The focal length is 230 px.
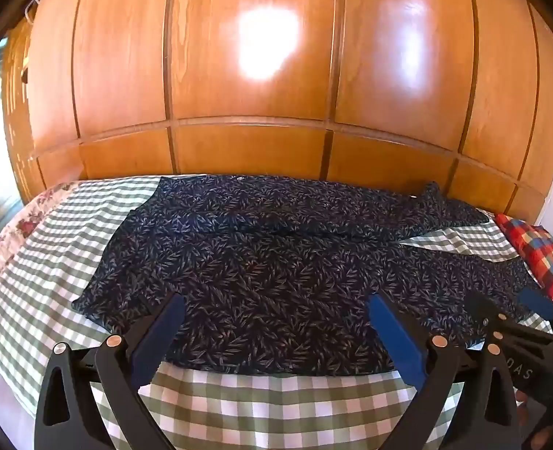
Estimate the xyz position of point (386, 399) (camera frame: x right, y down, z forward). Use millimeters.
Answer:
(107, 168, 148)

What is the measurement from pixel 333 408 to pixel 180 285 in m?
0.216

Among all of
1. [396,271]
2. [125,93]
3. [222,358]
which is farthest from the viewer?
[125,93]

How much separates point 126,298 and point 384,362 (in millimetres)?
304

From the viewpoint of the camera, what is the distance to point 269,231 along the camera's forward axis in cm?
33.7

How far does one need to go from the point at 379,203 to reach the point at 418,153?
0.226 metres

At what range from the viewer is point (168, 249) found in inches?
11.63

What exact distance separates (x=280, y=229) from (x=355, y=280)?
13.4 cm

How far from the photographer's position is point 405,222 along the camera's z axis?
1.177ft

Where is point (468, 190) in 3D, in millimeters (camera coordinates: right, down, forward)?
(615, -115, 515)

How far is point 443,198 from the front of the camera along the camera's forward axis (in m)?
0.468

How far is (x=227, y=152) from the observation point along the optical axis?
516 millimetres

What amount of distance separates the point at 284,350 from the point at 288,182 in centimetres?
33.5

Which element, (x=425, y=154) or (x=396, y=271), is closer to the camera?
(x=396, y=271)

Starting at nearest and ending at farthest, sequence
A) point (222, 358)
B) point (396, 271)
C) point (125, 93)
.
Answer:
point (222, 358) < point (396, 271) < point (125, 93)

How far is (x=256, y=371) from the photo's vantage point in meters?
0.175

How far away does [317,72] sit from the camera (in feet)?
1.286

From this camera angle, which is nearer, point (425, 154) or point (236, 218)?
point (236, 218)

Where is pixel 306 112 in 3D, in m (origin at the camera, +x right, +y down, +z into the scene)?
(0.065, -0.251, 0.451)

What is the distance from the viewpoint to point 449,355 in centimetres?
5.0

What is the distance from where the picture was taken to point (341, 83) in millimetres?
403

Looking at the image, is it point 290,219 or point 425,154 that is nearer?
point 290,219

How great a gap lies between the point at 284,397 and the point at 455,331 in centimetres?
23.4
